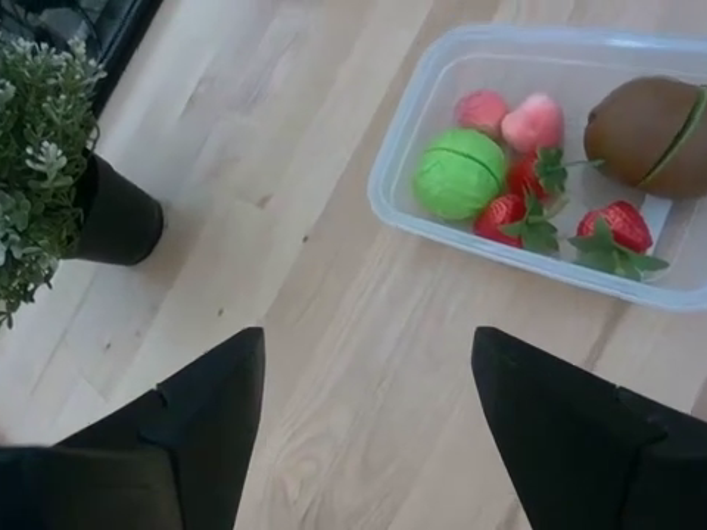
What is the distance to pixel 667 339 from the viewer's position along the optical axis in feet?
0.78

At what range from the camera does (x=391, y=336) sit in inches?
11.54

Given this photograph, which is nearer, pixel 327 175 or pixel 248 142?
pixel 327 175

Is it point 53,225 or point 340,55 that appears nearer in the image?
point 53,225

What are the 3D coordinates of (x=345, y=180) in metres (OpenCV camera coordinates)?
(-0.006, -0.060, 0.337)

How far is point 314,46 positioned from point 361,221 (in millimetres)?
162

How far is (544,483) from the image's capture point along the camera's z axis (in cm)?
7.9

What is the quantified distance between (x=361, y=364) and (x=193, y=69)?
1.049ft

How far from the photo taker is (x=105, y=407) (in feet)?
1.22

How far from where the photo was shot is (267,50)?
15.87 inches

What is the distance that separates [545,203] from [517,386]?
0.20 metres

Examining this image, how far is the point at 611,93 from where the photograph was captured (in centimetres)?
23.7

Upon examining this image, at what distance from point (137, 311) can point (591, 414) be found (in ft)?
1.25

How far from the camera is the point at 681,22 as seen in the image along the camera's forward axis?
27.5cm

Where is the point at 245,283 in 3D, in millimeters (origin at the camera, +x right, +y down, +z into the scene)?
(-80, 14, 348)

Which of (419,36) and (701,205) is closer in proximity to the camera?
(701,205)

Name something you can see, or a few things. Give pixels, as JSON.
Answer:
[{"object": "clear tupperware", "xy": [402, 167]}]

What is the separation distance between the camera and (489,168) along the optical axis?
0.850ft
